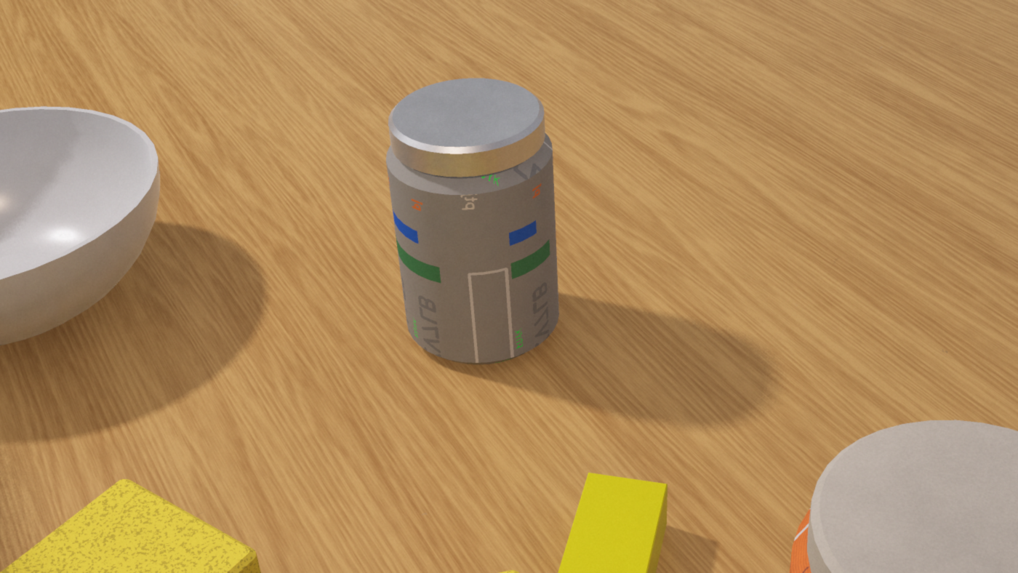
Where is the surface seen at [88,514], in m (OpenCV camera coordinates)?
(-0.156, 0.084, 0.465)

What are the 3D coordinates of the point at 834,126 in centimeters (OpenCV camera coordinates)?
(19.5, -9.6, 75.0)

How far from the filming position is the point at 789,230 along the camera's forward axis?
0.66m

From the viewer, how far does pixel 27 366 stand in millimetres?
601

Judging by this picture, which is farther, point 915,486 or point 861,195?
point 861,195

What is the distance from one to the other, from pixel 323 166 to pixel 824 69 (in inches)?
12.95

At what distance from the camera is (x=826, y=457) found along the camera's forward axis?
0.52 metres

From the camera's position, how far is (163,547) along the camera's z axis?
449 millimetres

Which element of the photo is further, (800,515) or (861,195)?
(861,195)

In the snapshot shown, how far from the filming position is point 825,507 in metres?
0.31

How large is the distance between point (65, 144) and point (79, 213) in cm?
3.9

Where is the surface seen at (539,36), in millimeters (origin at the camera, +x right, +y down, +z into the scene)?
(21, -175, 877)

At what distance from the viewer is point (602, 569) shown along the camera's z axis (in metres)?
0.45

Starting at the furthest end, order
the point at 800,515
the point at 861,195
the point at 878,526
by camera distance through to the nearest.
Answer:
1. the point at 861,195
2. the point at 800,515
3. the point at 878,526

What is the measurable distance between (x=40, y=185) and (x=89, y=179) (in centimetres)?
3.0

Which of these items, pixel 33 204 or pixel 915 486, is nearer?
pixel 915 486

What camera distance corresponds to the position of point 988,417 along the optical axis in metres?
0.54

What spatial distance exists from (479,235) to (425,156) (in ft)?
0.14

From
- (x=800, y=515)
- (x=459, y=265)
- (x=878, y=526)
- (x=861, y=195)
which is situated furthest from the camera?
(x=861, y=195)

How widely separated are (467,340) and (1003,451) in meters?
0.29

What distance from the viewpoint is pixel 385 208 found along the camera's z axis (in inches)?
27.62

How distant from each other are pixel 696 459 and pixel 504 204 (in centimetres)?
13.4

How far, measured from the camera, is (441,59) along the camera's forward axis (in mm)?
855
